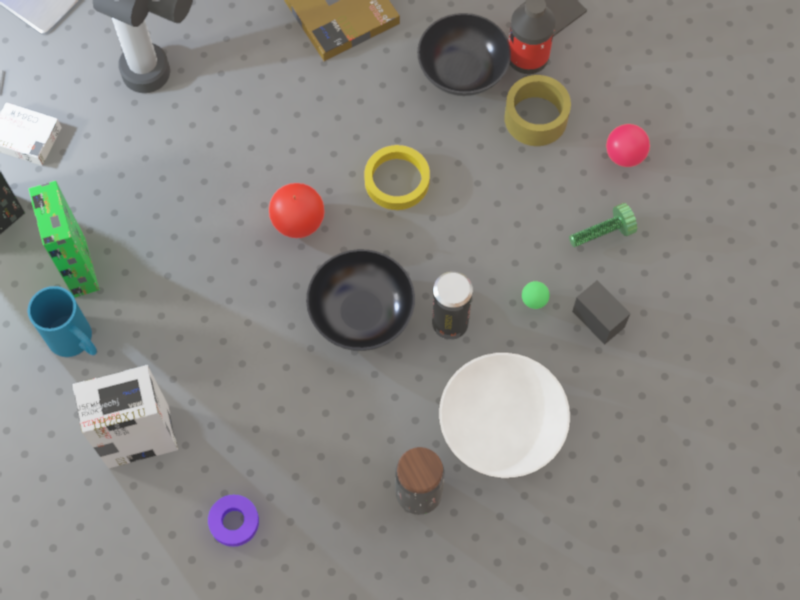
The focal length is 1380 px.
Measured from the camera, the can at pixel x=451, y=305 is 187cm away.
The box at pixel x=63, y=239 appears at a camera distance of 185cm.
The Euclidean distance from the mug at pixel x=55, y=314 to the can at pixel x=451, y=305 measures 58cm.
